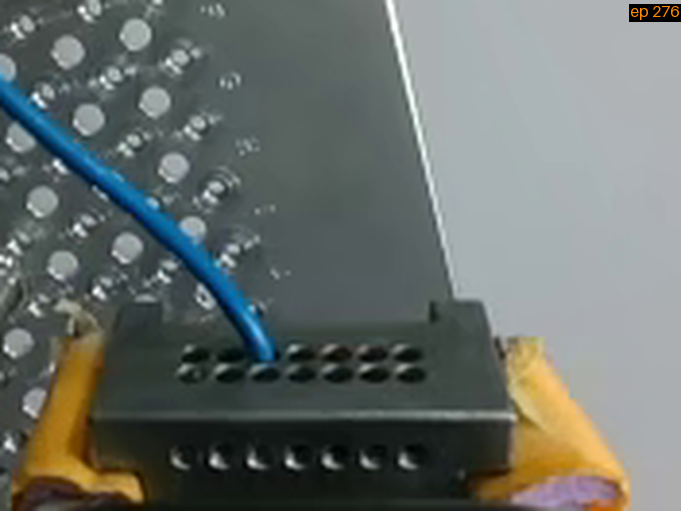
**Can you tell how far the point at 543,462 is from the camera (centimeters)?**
roughly 11.7 cm

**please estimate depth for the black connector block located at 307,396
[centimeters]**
roughly 11.5 cm

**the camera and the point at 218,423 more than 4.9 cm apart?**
yes

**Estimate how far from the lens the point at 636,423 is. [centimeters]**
roughly 38.3 cm

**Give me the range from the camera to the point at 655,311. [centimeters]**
roughly 37.3 cm

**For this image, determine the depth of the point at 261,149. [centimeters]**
roughly 34.1 cm

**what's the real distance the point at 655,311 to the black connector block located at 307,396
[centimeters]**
roughly 27.7 cm

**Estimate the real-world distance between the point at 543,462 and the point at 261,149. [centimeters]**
roughly 23.4 cm

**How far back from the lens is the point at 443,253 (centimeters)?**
roughly 35.6 cm

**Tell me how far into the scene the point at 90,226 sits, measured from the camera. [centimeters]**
roughly 34.2 cm

